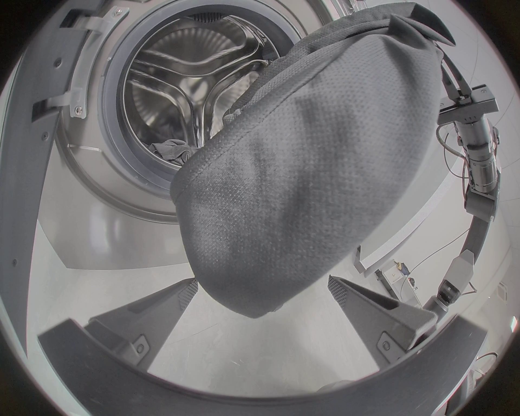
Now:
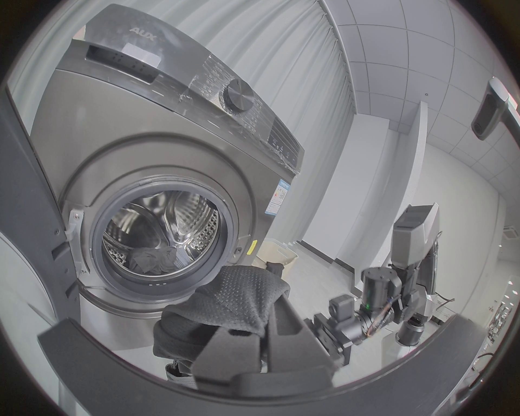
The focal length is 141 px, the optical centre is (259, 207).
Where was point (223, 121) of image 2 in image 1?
out of view
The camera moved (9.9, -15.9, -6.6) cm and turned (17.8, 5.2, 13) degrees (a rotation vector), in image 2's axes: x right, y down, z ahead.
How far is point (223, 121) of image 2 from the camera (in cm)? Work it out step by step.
Match in image 1: out of view, so can't triangulate
Depth by eye ≈ 21.4 cm
